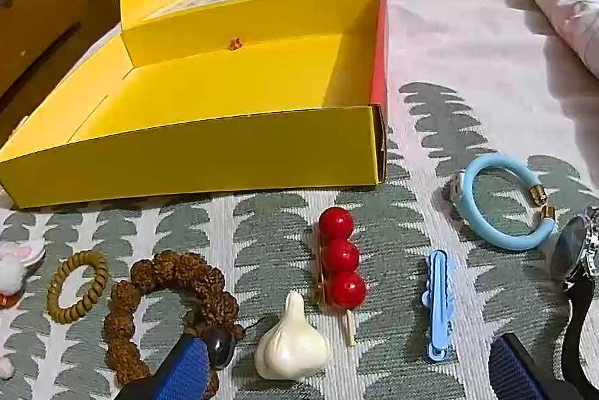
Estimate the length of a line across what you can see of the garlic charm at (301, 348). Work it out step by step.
Actual size ≈ 3.0 cm
Edge pixels: (270, 328), (327, 365)
Apparent size = √((327 - 270)² + (365 - 328)²) = 68 px
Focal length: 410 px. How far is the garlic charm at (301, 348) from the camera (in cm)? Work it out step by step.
Distance = focal length × actual size / apparent size = 410 × 3.0 / 68 = 18.1 cm
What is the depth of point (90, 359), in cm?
21.0
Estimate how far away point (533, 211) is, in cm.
23.3
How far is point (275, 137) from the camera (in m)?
0.224
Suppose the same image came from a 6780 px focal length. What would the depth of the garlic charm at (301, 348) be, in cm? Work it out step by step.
Distance = focal length × actual size / apparent size = 6780 × 3.0 / 68 = 299.1 cm
